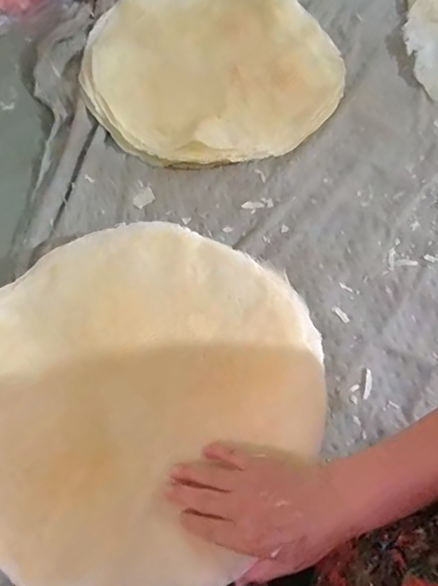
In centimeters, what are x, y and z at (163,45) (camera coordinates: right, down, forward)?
(-8.8, -39.1, 75.9)

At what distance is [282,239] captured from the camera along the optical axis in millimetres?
642

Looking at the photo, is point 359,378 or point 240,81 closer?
point 359,378

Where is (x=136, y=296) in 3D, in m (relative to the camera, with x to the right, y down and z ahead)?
(-0.094, 0.004, 0.539)

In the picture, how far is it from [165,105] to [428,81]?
0.419 meters

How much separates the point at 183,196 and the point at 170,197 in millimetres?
17

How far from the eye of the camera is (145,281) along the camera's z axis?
548 mm

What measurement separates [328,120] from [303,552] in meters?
0.586

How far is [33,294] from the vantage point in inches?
20.70

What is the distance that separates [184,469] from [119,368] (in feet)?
0.396

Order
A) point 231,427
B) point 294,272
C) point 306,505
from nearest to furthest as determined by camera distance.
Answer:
point 306,505
point 231,427
point 294,272

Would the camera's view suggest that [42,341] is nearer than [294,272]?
Yes

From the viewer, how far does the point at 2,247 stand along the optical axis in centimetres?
62.1

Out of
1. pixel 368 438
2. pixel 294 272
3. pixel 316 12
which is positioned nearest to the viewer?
pixel 368 438

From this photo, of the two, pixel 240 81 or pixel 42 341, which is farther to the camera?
pixel 240 81

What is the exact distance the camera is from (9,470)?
43.7 cm

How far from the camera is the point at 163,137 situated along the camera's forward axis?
2.265 ft

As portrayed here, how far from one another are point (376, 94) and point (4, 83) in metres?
0.587

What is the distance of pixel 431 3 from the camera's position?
81.5 cm

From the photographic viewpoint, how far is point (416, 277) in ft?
2.051

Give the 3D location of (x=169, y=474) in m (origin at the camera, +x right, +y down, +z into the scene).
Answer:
(-0.048, 0.175, 0.458)

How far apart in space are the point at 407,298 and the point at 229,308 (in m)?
0.241

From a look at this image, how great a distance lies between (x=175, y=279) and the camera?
0.551 meters
